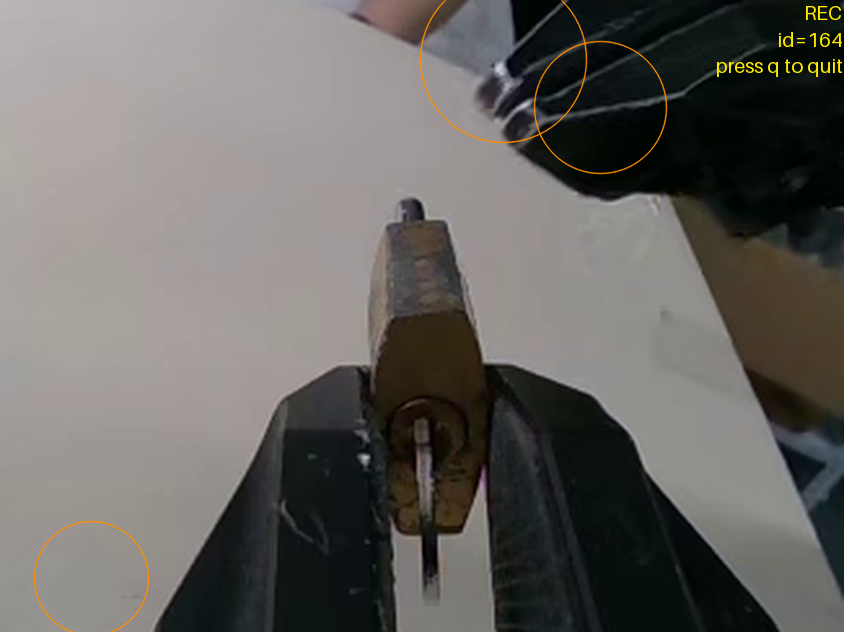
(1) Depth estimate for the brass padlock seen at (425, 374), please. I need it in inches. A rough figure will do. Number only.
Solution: 4
